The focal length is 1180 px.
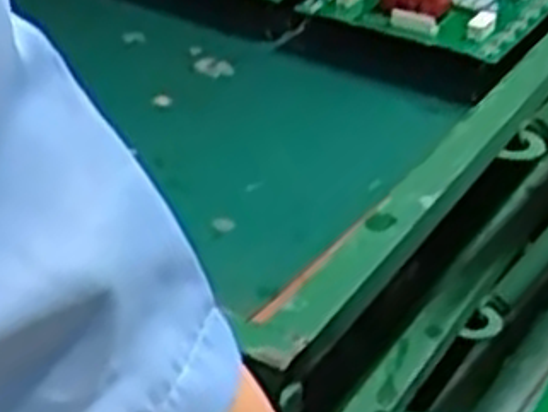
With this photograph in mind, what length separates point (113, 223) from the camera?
0.931 feet

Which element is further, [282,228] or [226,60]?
[226,60]

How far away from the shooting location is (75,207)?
274mm

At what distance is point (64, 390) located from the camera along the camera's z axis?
27.3cm

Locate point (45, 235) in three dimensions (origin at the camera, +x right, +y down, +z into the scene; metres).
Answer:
(-0.051, 0.006, 0.262)

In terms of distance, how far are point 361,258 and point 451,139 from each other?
13.0 cm

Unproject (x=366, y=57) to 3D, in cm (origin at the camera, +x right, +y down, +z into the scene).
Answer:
(5.4, -8.7, 70.6)

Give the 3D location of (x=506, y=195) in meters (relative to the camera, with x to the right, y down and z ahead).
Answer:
(0.149, -0.006, 0.769)

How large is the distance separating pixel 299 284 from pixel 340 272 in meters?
0.02

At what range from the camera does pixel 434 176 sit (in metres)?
0.55

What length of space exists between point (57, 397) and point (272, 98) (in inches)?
15.72

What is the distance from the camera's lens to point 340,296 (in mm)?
468

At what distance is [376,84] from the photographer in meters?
0.68

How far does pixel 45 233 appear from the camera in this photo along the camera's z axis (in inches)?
10.33

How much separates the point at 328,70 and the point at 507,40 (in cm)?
10.1

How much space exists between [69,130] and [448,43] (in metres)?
0.40

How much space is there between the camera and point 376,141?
0.62m

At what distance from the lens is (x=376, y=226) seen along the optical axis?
51.8cm
